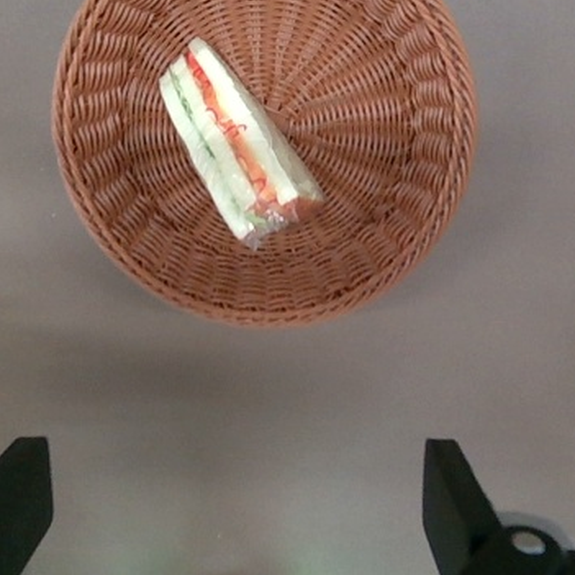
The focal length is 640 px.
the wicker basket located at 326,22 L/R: Right.
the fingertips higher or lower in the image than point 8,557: Higher.
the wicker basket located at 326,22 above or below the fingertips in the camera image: Above.
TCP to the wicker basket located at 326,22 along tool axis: 12.6in.
